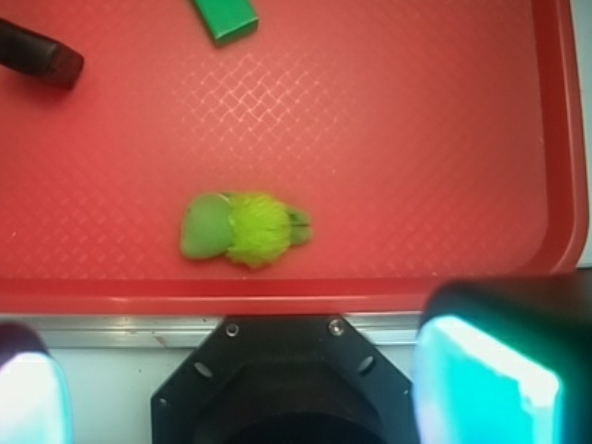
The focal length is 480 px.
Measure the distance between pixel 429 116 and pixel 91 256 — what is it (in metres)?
0.221

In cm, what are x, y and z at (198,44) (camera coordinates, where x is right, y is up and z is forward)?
(-5.9, 10.8, 28.3)

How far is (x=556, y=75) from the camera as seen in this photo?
302mm

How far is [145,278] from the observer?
0.922 ft

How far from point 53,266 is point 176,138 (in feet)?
0.348

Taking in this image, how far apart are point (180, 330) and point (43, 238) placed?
0.099 metres

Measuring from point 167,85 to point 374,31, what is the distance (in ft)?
0.436

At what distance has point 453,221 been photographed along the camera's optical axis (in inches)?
11.88

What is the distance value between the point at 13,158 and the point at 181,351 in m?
0.154

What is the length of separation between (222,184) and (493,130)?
170mm

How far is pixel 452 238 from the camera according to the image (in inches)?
11.87

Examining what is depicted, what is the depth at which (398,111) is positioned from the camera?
0.298 m

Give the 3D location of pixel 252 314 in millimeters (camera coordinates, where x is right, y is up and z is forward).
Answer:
(-25, -53, 280)

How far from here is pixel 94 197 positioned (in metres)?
0.277

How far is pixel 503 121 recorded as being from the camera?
12.03 inches

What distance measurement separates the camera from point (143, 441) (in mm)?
283

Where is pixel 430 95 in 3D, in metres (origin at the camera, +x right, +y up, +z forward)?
(0.083, 0.078, 0.300)

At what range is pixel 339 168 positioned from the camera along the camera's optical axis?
29.4 cm
